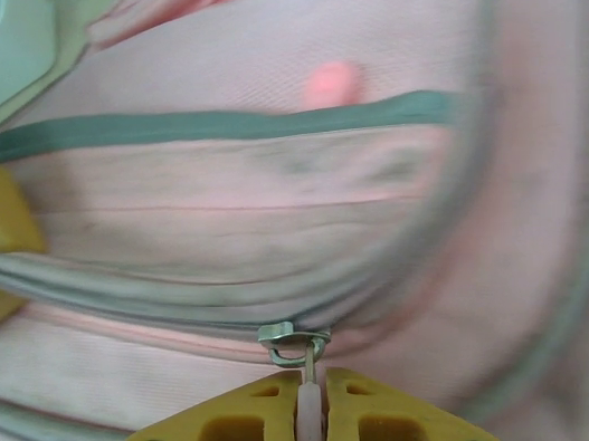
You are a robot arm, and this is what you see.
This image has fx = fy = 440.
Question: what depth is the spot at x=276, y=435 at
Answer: 0.065 metres

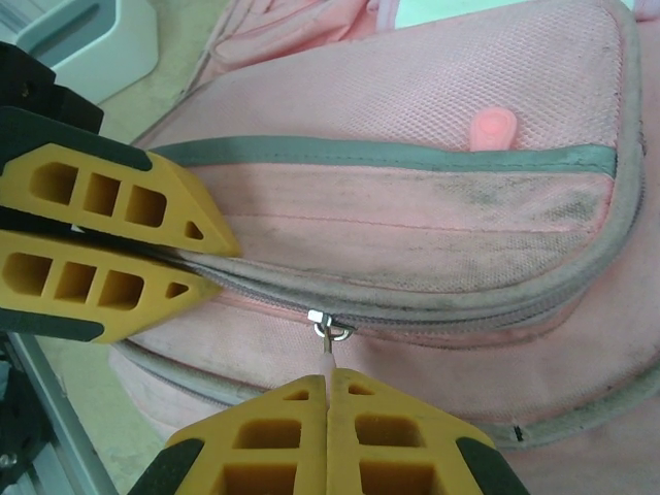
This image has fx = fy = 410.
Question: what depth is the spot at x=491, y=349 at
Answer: 0.110 metres

